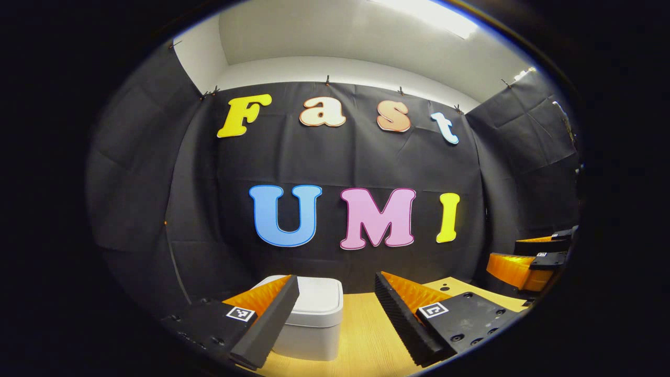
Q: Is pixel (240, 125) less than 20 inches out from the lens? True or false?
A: false
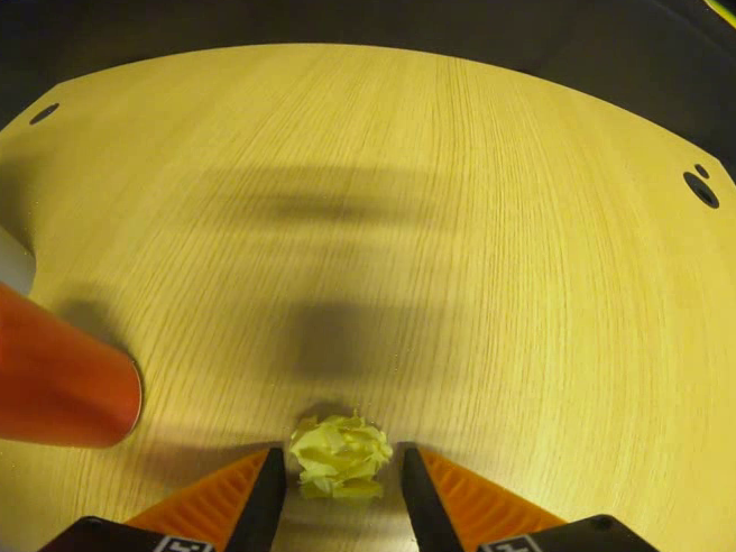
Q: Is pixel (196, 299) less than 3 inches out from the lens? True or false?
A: false
